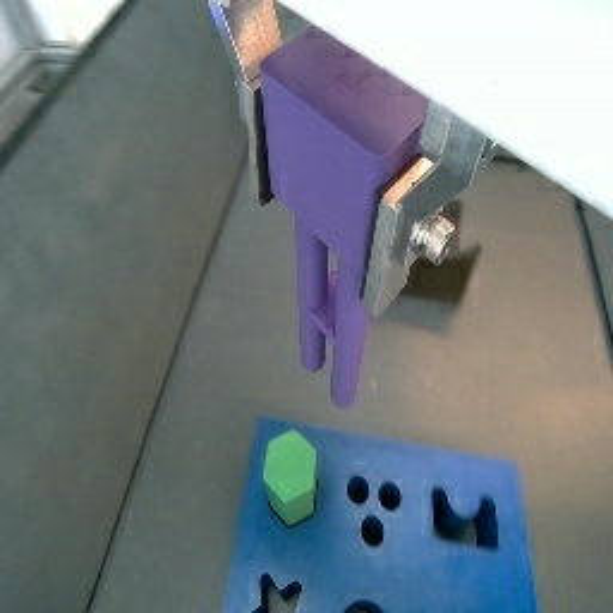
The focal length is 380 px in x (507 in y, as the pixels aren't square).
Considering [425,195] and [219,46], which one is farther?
[219,46]

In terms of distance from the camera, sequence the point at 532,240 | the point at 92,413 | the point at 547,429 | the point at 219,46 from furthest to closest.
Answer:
the point at 219,46 > the point at 532,240 > the point at 547,429 > the point at 92,413

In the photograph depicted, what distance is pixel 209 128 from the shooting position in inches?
21.71

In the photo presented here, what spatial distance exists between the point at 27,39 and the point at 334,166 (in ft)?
3.510

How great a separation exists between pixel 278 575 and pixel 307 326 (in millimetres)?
168

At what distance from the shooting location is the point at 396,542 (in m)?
0.294

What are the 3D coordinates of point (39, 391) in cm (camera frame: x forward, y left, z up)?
(33.0, 23.1, -5.5)

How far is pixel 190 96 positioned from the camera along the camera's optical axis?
0.534m

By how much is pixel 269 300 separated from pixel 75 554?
0.900 feet

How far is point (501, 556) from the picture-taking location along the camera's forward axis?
287mm

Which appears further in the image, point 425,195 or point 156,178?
point 156,178

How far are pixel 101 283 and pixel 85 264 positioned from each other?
0.021 metres

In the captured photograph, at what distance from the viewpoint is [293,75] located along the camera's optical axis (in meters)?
0.122

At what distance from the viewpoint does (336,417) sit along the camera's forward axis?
39.8 cm

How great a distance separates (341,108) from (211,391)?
340 millimetres

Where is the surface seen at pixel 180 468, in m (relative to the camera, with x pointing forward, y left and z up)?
(0.379, 0.120, -0.121)

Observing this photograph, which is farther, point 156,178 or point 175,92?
point 175,92

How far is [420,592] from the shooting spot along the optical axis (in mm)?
278

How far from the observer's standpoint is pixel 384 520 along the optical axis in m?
0.302

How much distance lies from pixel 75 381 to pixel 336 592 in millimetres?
273

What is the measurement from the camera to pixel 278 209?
54.7 cm

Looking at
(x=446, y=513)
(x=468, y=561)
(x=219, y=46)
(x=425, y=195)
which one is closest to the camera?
(x=425, y=195)

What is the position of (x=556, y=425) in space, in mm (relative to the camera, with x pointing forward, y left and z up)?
(384, -267, -90)
